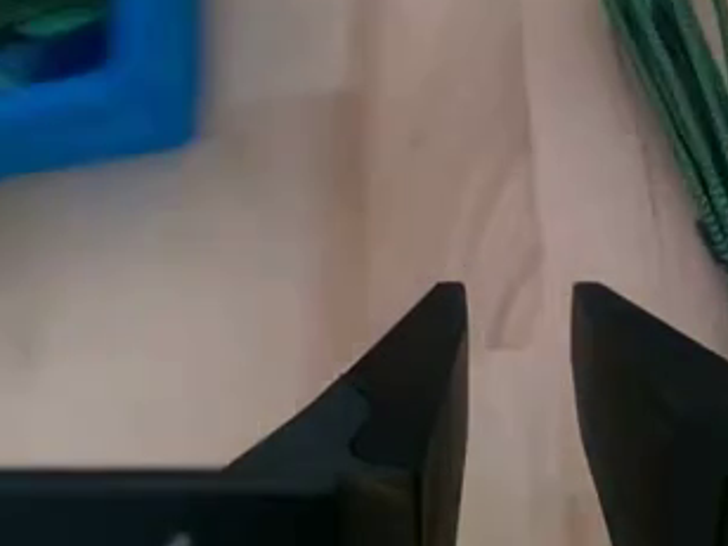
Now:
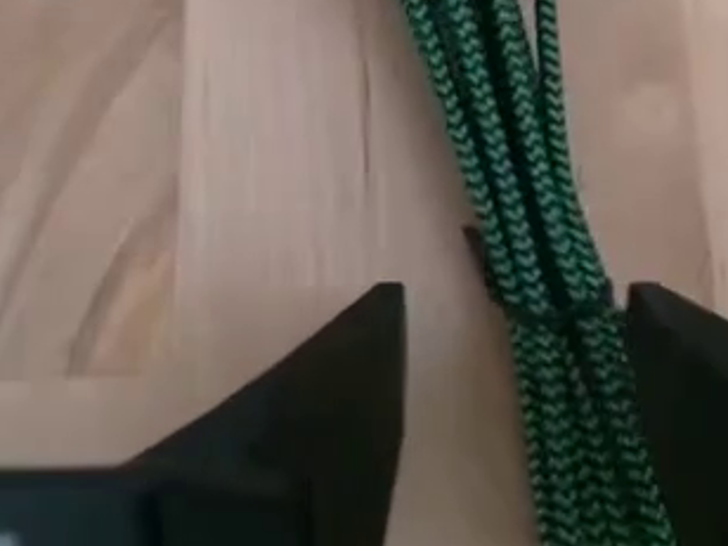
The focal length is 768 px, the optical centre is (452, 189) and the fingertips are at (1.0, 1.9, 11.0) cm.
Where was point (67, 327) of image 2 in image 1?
[487, 322]
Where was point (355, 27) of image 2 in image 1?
[637, 132]
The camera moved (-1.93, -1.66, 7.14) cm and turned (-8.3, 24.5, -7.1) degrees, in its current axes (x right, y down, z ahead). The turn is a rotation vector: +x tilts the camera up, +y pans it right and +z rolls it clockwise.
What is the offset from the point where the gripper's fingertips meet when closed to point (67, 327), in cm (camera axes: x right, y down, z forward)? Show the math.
In image 1: (487, 322)
Lens distortion: small
Without the rotation = (487, 322) rotated by (8.3, -24.5, 7.1) degrees = (134, 196)
Shift in y = 196 − 327 = -131 px
Pixels from centre = 196 − 189 = 7 px
Depth = (focal length × move down − pixels from centre × move ahead) ÷ shift = (768 × (-1.66) − 7 × 7.14) ÷ (-131) = (-1274.88 − 49.98) ÷ (-131) = -1324.86 ÷ (-131) = 10.1 cm
Right of the camera = (x − centre x) × depth ÷ focal length = (67 − 452) × 10.1 ÷ 768 = -5.1 cm
Down from the camera = (y − centre y) × depth ÷ focal length = (327 − 189) × 10.1 ÷ 768 = 1.8 cm
From the fingertips = (right, down, depth) − fingertips = (-5.1, 1.8, 10.1) − (1.0, 1.9, 11.0) = (-6.1, -0.1, -0.9) cm
Would the fingertips close on that exact spot? no
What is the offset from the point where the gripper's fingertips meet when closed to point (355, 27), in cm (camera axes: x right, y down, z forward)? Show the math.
In image 1: (637, 132)
Lens distortion: small
Without the rotation = (637, 132) rotated by (8.3, -24.5, 7.1) degrees = (317, 21)
Shift in x = 317 − 355 = -38 px
Pixels from centre = 317 − 452 = -135 px
Depth = (focal length × move right − pixels from centre × move ahead) ÷ shift = (768 × (-1.93) − (-135) × 7.14) ÷ (-38) = (-1482.24 − (-963.9)) ÷ (-38) = -518.34 ÷ (-38) = 13.6 cm
Right of the camera = (x − centre x) × depth ÷ focal length = (355 − 452) × 13.6 ÷ 768 = -1.7 cm
Down from the camera = (y − centre y) × depth ÷ focal length = (27 − 189) × 13.6 ÷ 768 = -2.9 cm
From the fingertips = (right, down, depth) − fingertips = (-1.7, -2.9, 13.6) − (1.0, 1.9, 11.0) = (-2.7, -4.8, 2.6) cm
Would the fingertips close on that exact spot? no
